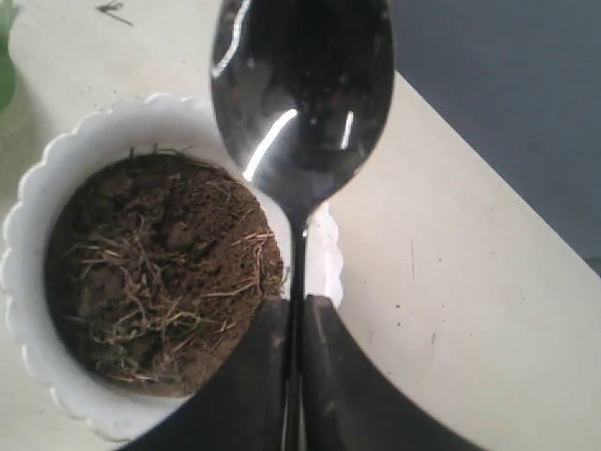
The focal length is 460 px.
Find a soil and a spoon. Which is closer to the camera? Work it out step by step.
Soil: at (163, 260), depth ≈ 18.5 cm
Spoon: at (303, 68), depth ≈ 10.7 cm
Depths: 10.7 < 18.5
Answer: spoon
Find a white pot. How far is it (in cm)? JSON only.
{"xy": [172, 122], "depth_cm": 18.1}
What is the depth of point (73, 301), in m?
0.160
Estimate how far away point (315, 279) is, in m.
0.201
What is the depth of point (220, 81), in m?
0.109
